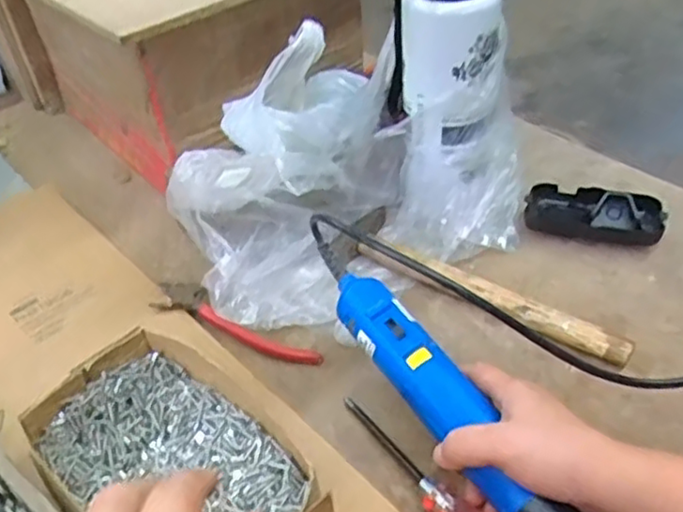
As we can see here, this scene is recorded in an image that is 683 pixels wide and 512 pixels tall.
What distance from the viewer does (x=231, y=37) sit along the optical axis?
0.557m

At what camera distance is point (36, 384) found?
488mm

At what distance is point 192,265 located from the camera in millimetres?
583

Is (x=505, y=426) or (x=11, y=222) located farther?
(x=11, y=222)

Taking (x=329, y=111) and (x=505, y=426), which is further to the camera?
(x=329, y=111)

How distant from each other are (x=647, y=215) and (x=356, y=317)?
0.283m

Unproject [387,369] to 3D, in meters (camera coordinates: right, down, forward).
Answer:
(0.029, 0.073, 0.435)

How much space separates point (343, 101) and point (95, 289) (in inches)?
10.45

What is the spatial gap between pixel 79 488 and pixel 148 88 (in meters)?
0.310

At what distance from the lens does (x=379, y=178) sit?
1.946 ft

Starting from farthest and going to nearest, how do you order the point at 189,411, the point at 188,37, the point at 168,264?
the point at 168,264
the point at 188,37
the point at 189,411

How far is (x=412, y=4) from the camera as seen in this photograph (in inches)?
19.49

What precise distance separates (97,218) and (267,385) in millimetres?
275

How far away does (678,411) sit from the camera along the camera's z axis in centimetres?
44.4

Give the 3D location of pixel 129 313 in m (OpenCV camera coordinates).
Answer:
(-0.167, 0.045, 0.529)

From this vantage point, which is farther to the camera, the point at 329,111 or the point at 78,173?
the point at 78,173

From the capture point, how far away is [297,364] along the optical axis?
49.9cm

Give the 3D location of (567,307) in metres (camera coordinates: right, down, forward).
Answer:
(0.175, 0.040, 0.522)

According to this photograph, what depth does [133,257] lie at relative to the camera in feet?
1.979

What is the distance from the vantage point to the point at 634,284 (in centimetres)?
53.0

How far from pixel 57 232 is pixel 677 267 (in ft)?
1.754

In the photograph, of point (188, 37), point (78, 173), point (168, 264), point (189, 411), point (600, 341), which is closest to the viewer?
point (189, 411)

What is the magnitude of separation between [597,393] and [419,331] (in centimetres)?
13.3
